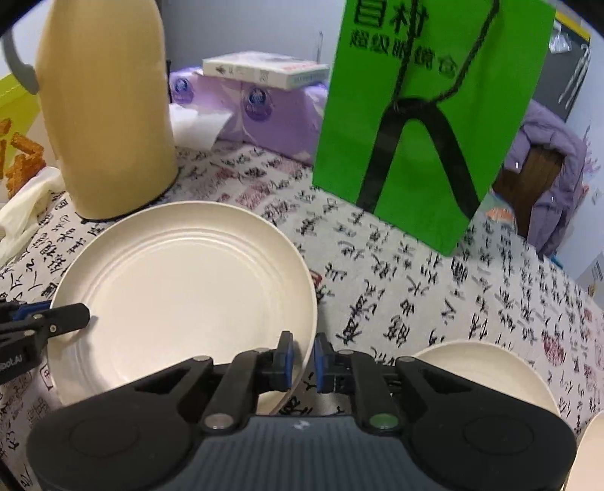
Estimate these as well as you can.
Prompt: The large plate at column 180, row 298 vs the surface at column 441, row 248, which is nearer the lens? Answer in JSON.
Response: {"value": "large plate at column 180, row 298"}

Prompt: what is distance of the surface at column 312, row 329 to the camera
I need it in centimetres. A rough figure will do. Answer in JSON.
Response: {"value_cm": 15}

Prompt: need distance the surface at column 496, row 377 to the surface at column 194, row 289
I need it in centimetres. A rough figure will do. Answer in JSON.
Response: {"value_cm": 24}

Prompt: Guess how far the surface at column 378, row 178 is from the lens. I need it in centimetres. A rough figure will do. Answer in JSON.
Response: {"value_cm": 26}

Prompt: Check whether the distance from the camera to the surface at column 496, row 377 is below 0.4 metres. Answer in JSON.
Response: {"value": true}

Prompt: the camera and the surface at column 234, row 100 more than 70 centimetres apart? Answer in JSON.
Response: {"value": false}

